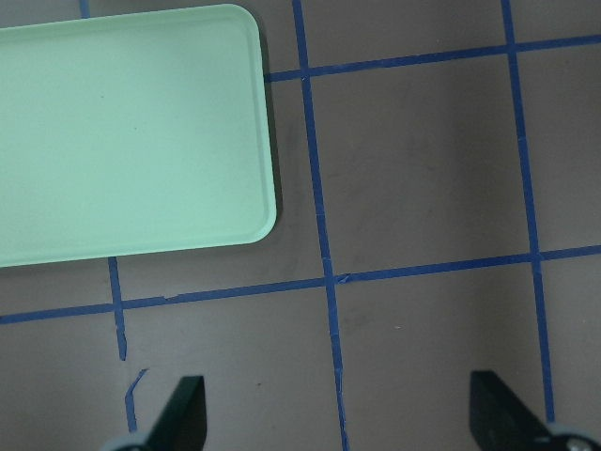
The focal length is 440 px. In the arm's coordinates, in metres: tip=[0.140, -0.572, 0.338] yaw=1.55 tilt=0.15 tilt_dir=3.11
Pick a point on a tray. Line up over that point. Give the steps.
Tray: pixel (134, 135)
Spot straight below the gripper: (315, 290)
Error right in the image ≈ -0.203 m
Error up in the image ≈ 0.182 m
Image right, in the arm's axes = (cos(yaw), sin(yaw)) = (cos(1.55), sin(1.55)) = (0.021, 1.000)
Image up, in the arm's axes = (-sin(yaw), cos(yaw)) = (-1.000, 0.021)
Move = error right · image right + error up · image up = -0.203 · (0.021, 1.000) + 0.182 · (-1.000, 0.021) = (-0.186, -0.199) m
Target = tip + move = (0.140, -0.572) + (-0.186, -0.199) = (-0.046, -0.771) m
Distance to move = √((-0.186)² + (-0.199)²) = 0.272 m
Lined up already (within 0.02 m)? 0.272 ≥ 0.02, so no
